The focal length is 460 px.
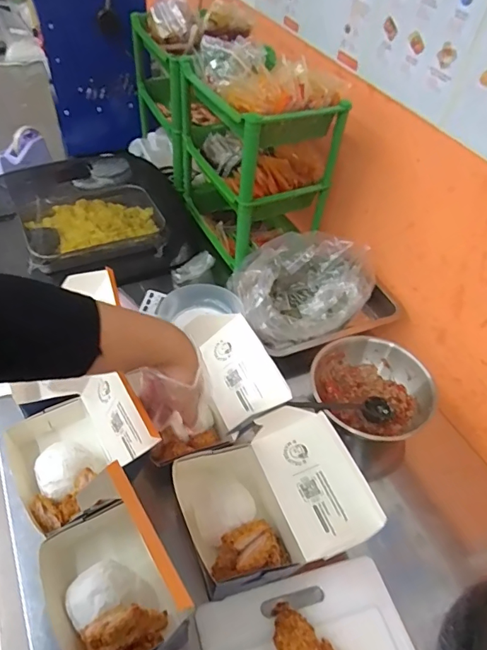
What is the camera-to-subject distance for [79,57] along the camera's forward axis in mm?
1137

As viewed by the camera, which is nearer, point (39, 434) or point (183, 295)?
point (39, 434)

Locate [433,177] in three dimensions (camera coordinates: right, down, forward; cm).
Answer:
(31.1, -24.0, 78.3)

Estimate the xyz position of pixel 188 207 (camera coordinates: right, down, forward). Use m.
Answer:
(-0.128, -0.269, 1.067)

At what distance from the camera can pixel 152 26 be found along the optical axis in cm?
102.2

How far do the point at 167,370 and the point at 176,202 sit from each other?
2.655 feet

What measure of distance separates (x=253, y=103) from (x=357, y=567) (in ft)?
2.275

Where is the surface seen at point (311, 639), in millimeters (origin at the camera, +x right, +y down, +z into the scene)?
(80, 369, 515)

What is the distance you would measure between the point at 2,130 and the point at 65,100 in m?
0.658

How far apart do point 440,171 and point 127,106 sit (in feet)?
2.851

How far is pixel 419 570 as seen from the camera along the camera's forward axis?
1062 millimetres

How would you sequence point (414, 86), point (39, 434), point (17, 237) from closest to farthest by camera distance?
point (39, 434) < point (414, 86) < point (17, 237)

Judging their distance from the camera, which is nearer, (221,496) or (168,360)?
(168,360)

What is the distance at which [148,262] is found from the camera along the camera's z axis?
1030mm

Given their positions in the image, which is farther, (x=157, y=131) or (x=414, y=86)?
(x=157, y=131)

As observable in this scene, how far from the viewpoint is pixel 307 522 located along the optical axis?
584 millimetres

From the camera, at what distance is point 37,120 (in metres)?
1.621

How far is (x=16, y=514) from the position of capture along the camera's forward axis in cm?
61.5

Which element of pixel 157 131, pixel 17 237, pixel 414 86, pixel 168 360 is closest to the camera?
pixel 168 360

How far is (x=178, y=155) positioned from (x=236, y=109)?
0.958 feet

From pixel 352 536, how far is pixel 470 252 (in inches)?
18.45

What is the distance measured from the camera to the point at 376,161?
88.3 cm

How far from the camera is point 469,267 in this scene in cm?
74.8
